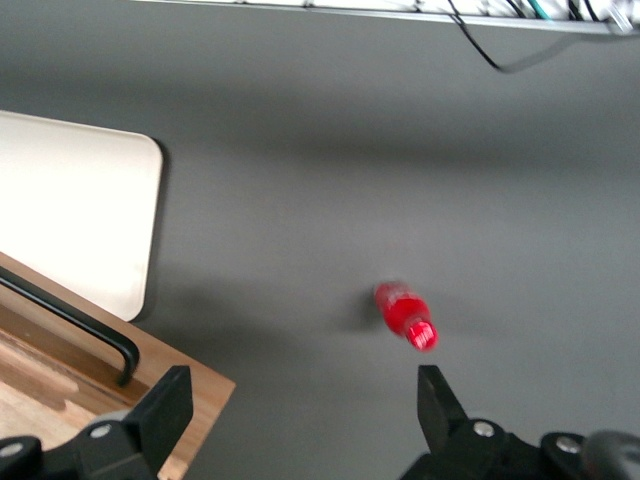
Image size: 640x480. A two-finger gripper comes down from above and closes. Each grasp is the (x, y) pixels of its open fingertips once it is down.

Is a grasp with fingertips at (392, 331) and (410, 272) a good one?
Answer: No

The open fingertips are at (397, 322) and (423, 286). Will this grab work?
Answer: No

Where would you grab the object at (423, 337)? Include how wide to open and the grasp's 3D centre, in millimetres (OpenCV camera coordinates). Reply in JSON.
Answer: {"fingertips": [[380, 322], [450, 323]], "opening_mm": 78, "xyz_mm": [100, 90, 422]}

